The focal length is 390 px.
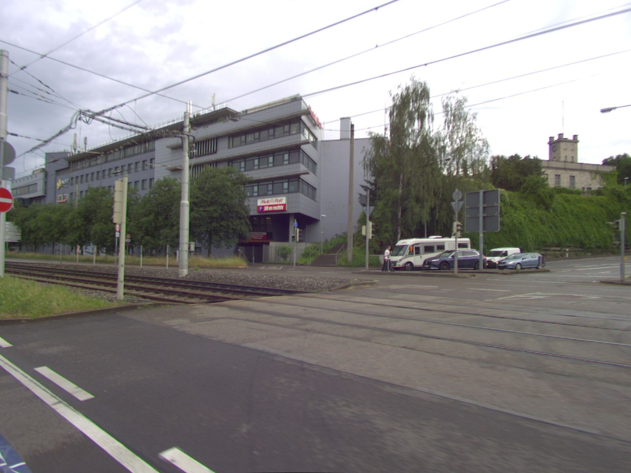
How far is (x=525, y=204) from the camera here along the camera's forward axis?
52.9 m

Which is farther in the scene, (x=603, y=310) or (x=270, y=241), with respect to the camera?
(x=270, y=241)

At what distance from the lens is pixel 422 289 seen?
15290 mm

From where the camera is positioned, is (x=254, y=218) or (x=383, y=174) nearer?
(x=383, y=174)

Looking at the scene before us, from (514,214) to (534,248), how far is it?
449 centimetres

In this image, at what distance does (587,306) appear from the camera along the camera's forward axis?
416 inches

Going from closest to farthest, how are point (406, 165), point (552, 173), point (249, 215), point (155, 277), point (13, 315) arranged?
point (13, 315) → point (155, 277) → point (406, 165) → point (249, 215) → point (552, 173)

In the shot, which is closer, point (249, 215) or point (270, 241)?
point (249, 215)

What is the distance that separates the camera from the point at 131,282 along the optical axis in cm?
1866

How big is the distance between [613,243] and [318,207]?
135 ft

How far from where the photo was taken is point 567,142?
8043 centimetres

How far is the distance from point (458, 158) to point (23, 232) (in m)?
81.1

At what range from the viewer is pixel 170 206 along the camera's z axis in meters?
45.2

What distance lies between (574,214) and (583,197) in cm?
626

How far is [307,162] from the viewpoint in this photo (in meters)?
58.8

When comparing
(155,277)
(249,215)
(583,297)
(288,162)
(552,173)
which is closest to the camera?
(583,297)

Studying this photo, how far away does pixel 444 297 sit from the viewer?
1299 cm

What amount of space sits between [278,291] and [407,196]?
89.6ft

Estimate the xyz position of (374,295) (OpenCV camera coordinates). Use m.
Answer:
(1.96, 1.93, 13.35)

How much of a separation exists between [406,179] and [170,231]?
2656 centimetres

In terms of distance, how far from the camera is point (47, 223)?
202 feet

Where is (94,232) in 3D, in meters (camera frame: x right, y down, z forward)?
(-27.79, -0.50, 48.26)

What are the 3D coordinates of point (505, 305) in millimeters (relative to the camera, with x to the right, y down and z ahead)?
(5050, 1787, 10732)
